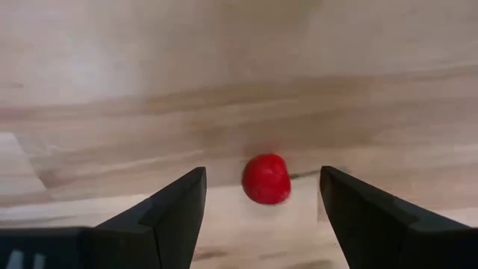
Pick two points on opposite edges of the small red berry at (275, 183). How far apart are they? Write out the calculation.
Actual span ~ 2.2 cm
Endpoints: (268, 204), (284, 161)
Apparent span = sqrt((284 - 268)**2 + (204 - 161)**2) = 46 px
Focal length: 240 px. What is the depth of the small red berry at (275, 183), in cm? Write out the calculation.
Distance = focal length * actual span / apparent span = 240 * 2.2 / 46 = 11.5 cm
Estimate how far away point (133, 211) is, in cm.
6.6
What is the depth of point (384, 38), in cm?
9.7
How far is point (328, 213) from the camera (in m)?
0.098
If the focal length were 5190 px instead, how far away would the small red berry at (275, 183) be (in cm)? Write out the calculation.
Distance = focal length * actual span / apparent span = 5190 * 2.2 / 46 = 248.2 cm
